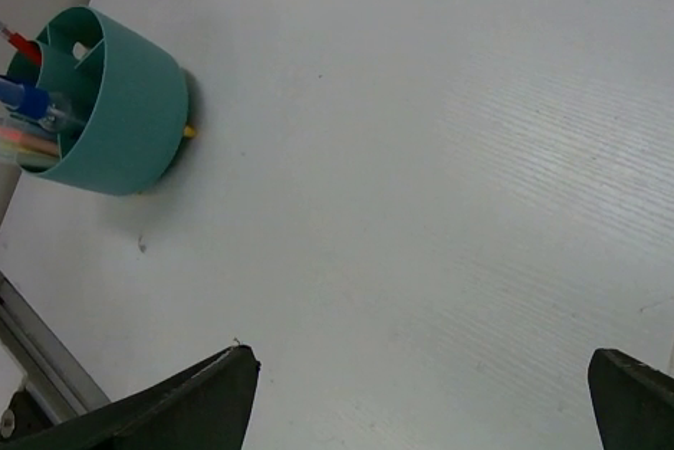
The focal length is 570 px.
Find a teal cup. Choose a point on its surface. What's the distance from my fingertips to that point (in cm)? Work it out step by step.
Where the fingertips would meet: at (419, 360), depth ≈ 14.9 cm
Teal cup: at (125, 81), depth ≈ 44.5 cm
Forward = object depth - fingertip depth = 44.5 - 14.9 = 29.6 cm
Right of the fingertips ≈ -23.3 cm
Down from the fingertips ≈ -17.9 cm
Distance = √(forward² + right² + down²) = √(29.6² + (-23.3)² + (-17.9)²) = 41.7 cm
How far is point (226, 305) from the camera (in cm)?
46.0
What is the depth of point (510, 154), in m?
0.350
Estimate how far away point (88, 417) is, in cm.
9.6
